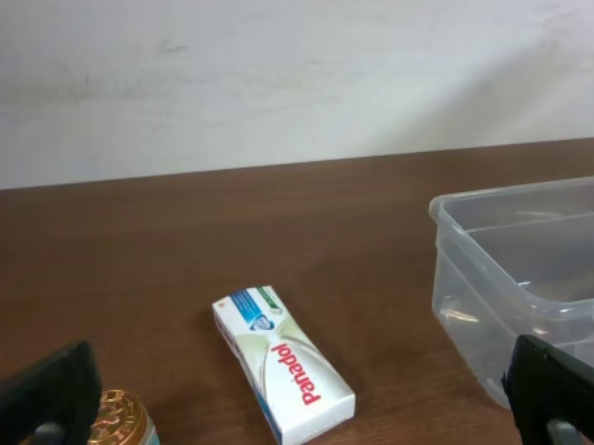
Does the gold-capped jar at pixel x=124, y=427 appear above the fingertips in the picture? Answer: No.
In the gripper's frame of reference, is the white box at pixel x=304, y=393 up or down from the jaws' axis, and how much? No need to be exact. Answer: 0.14 m down.
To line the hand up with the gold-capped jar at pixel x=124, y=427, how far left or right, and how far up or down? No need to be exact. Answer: 0.09 m left, 0.12 m down.
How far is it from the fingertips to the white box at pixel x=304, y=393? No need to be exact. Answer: Around 0.18 m.
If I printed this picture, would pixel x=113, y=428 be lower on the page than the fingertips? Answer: Yes.
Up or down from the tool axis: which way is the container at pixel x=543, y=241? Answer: Down.
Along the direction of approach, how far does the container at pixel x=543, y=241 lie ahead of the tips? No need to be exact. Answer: Around 0.24 m.
